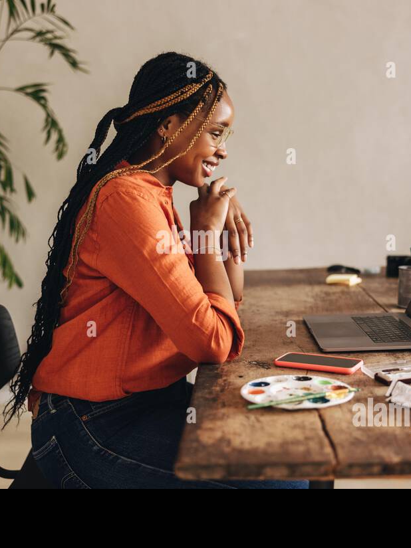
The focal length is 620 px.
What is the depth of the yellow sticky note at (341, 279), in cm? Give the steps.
Opposite edges: (325, 278), (361, 280)
Physical size across the view: about 12.5 cm
Size in pixels = sqrt((361 - 325)^2 + (280 - 278)^2) = 36 px
Depth = focal length * physical size / size in pixels = 620 * 12.5 / 36 = 215.3 cm
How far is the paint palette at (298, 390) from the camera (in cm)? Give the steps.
Opposite edges: (239, 391), (355, 391)
Physical size across the view: about 18.9 cm
Size in pixels = 355 - 239 = 116 px
Depth = focal length * physical size / size in pixels = 620 * 18.9 / 116 = 101.0 cm
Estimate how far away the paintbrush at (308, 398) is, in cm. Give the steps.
Opposite edges: (248, 408), (356, 388)
Physical size across the view: about 17.0 cm
Size in pixels = sqrt((356 - 248)^2 + (408 - 388)^2) = 110 px
Depth = focal length * physical size / size in pixels = 620 * 17.0 / 110 = 95.8 cm
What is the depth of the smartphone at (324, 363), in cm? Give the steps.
Opposite edges: (277, 357), (361, 367)
Physical size across the view: about 15.7 cm
Size in pixels = sqrt((361 - 277)^2 + (367 - 357)^2) = 85 px
Depth = focal length * physical size / size in pixels = 620 * 15.7 / 85 = 114.5 cm
